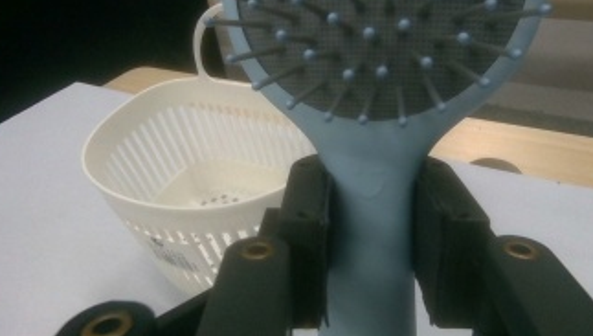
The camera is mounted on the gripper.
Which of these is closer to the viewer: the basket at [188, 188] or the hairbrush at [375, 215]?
the hairbrush
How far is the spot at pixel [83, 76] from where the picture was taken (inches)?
49 inches
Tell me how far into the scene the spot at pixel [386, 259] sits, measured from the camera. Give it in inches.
4 inches
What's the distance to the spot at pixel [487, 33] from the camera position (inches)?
3 inches
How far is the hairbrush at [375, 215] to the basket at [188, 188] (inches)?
10 inches
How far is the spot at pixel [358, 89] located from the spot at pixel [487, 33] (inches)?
1 inch
